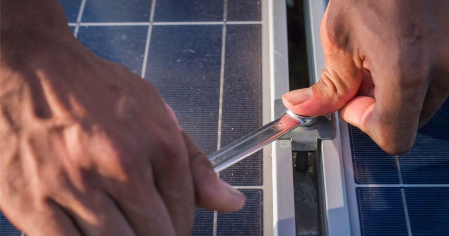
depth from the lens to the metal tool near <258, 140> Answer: Approximately 39.9 cm.
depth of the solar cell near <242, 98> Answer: Approximately 46.4 cm.
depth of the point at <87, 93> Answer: Approximately 30.3 cm.
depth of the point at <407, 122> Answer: Approximately 38.0 cm.
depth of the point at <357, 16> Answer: Approximately 38.6 cm.
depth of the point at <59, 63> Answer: Approximately 30.9 cm.
